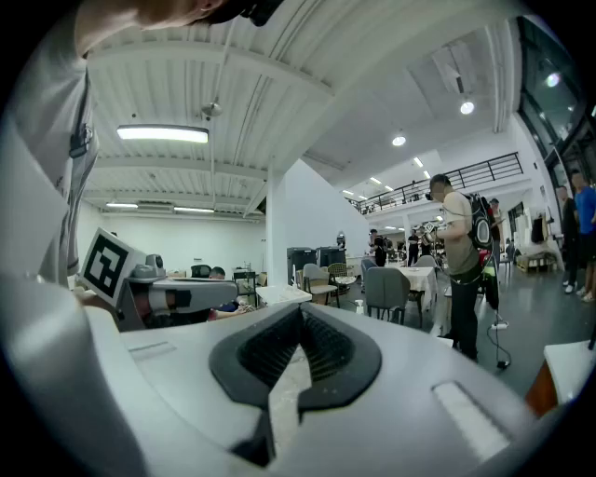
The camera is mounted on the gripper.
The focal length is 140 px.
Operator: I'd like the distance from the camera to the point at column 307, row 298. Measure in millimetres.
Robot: Around 1491 millimetres.
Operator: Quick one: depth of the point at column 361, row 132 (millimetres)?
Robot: I'd estimate 4457 millimetres.
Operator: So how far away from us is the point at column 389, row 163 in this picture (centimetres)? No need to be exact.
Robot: Roughly 517 centimetres.
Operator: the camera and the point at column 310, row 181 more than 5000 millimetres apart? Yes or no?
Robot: no
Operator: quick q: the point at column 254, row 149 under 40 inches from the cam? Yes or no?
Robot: no
